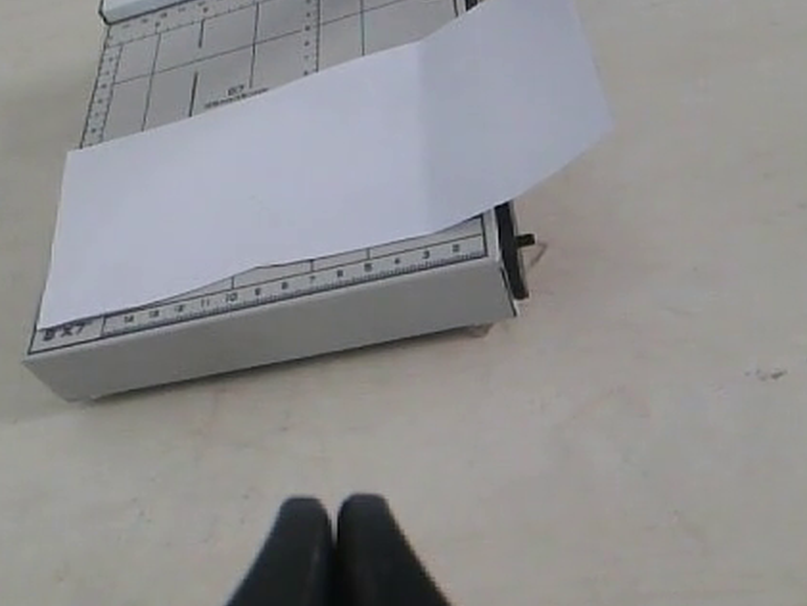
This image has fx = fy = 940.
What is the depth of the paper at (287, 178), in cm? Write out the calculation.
Physical span ≈ 21.4 cm
Edges: (51, 273), (590, 58)
Span in the image = √((590 - 51)² + (273 - 58)²) = 580 px
Distance from the camera = focal length × physical span / span in the image = 940 × 21.4 / 580 = 34.7 cm
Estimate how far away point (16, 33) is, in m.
0.58
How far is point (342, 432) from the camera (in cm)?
32.7
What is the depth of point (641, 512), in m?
0.28
